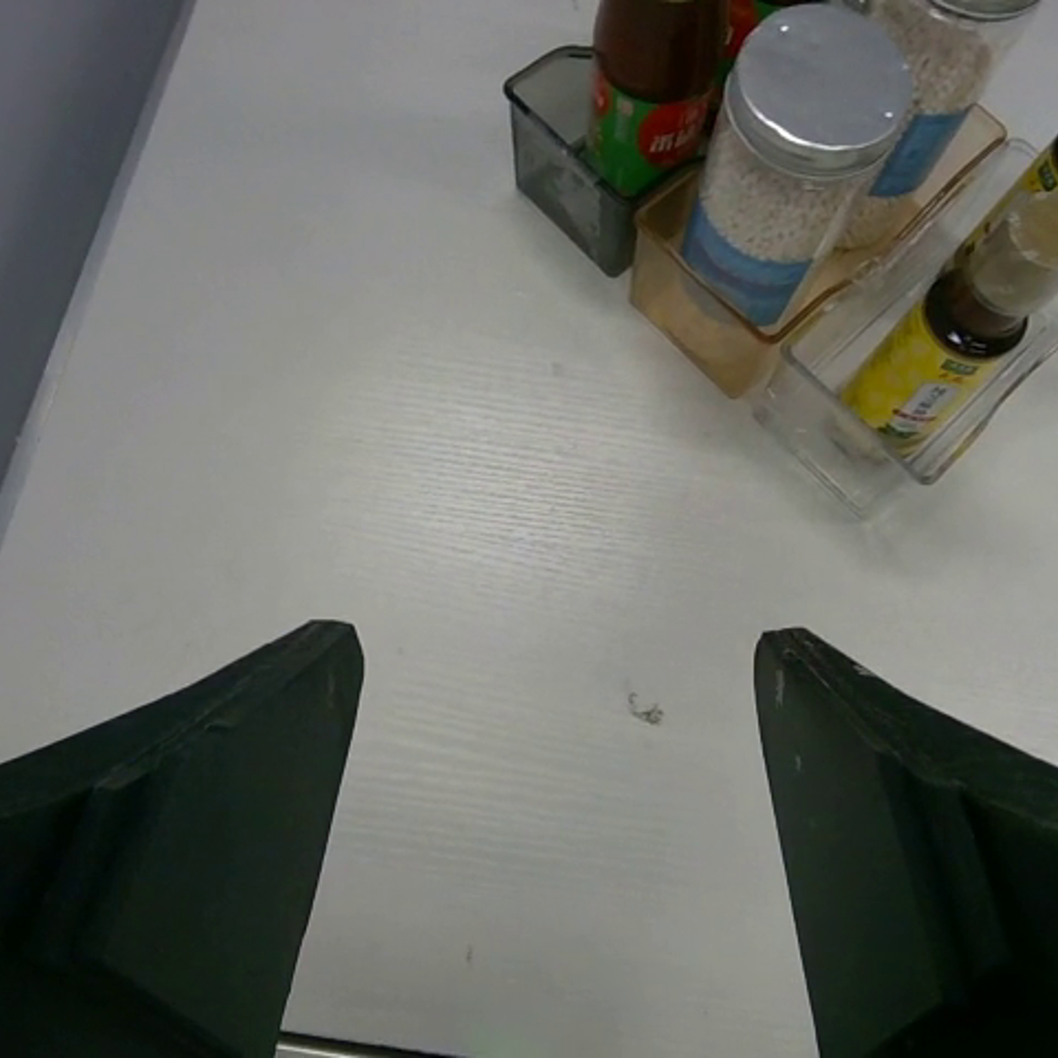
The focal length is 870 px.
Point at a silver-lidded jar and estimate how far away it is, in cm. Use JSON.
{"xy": [818, 98], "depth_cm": 26.0}
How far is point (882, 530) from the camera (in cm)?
38.7
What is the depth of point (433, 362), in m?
0.397
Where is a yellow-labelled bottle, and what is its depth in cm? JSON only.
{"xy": [970, 320], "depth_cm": 28.4}
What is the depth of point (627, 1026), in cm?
32.8
